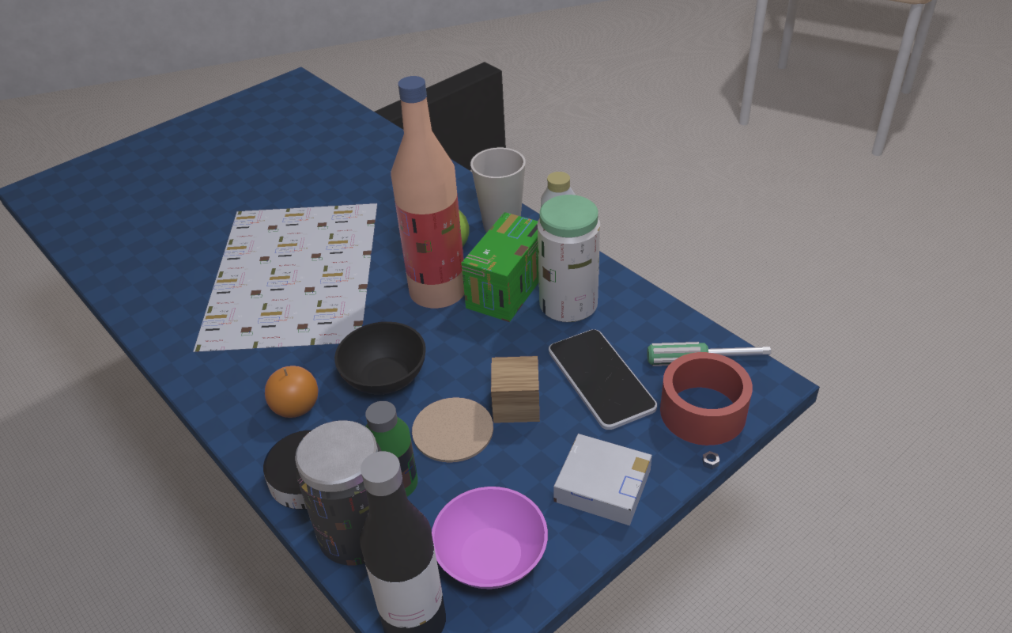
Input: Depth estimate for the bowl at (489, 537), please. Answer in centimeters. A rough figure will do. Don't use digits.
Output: ninety centimetres
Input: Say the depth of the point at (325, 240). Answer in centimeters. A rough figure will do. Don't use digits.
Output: one hundred twenty-eight centimetres
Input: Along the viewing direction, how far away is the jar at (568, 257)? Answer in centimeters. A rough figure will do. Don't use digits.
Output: one hundred six centimetres
